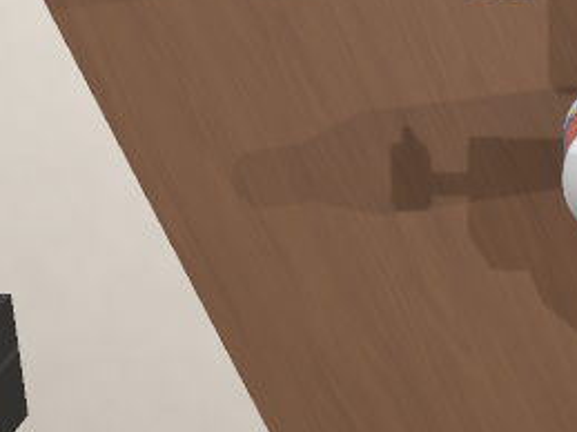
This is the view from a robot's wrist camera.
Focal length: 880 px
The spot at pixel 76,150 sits one hundred thirty-one centimetres from the camera.
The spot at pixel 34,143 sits one hundred thirty-two centimetres from the camera.
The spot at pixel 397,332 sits fifty-three centimetres from the camera.
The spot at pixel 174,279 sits one hundred thirty-three centimetres from the camera.
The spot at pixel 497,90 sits forty-seven centimetres from the camera.
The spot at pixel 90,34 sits fifty-three centimetres from the camera.
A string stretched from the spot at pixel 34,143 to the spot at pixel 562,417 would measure ninety-eight centimetres.
